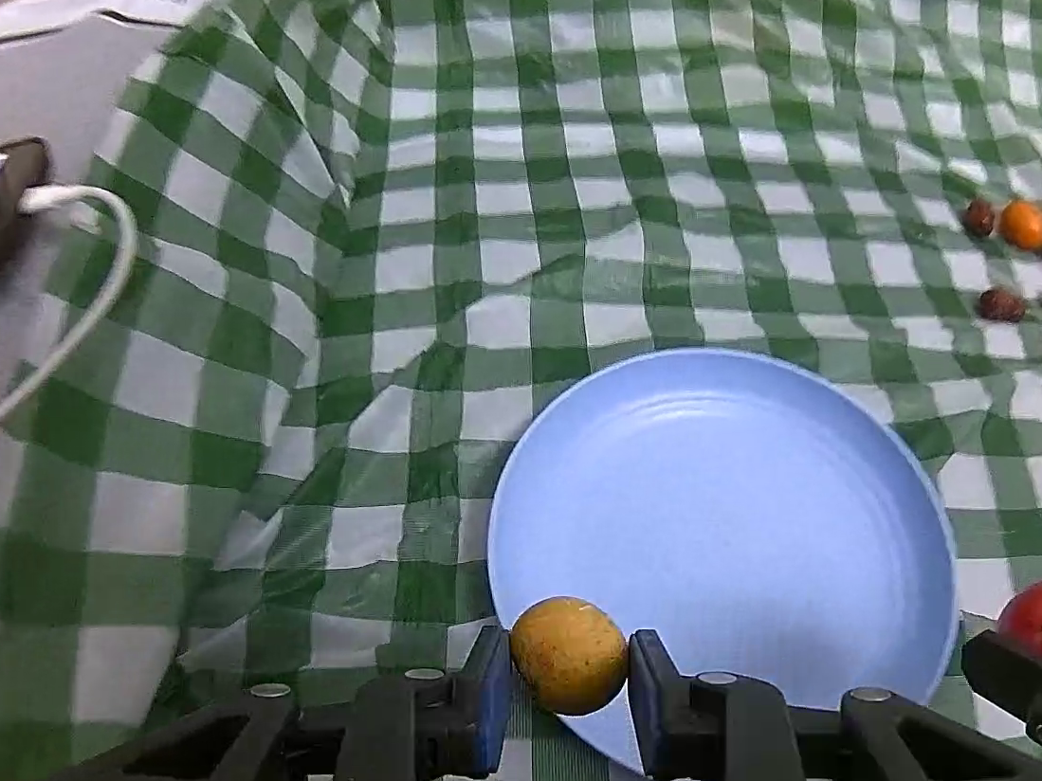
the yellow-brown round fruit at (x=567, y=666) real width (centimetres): 2.2
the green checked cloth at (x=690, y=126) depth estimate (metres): 0.452
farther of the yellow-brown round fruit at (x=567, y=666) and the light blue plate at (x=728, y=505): light blue plate
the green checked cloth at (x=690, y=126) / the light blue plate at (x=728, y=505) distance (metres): 0.298
